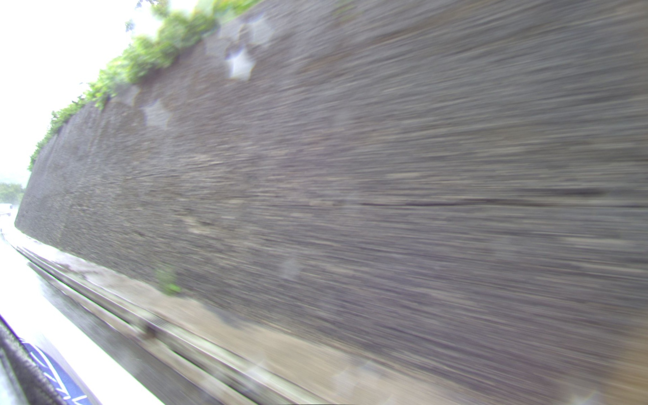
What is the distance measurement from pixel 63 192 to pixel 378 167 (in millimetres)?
14475

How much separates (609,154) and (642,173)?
21 centimetres

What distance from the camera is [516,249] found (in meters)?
2.28

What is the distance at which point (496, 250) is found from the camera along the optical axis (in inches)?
92.3

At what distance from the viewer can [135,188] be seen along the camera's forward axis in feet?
25.1

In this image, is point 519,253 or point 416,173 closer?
point 519,253

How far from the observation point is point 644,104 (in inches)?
81.1

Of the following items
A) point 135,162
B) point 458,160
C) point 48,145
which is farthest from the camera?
point 48,145

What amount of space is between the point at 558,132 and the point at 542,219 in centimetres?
61

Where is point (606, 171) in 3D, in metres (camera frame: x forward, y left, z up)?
(2.13, -1.82, 0.18)

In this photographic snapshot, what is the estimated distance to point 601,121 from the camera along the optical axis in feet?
7.19

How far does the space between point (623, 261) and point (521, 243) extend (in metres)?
0.52

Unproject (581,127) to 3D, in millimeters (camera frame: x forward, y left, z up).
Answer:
(2254, -1756, 479)

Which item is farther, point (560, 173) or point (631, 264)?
point (560, 173)

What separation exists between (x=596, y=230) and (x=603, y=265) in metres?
0.21

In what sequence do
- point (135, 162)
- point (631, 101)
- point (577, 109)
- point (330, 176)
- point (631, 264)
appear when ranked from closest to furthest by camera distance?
point (631, 264), point (631, 101), point (577, 109), point (330, 176), point (135, 162)

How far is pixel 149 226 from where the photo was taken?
20.8 feet

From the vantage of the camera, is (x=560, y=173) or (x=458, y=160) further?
(x=458, y=160)

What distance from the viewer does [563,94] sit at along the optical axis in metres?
2.32

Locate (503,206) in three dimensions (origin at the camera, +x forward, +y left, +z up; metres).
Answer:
(2.41, -1.32, -0.03)

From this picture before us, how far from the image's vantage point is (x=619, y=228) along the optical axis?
6.55 ft

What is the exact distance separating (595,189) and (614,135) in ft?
1.25

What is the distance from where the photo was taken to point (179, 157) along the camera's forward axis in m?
6.25
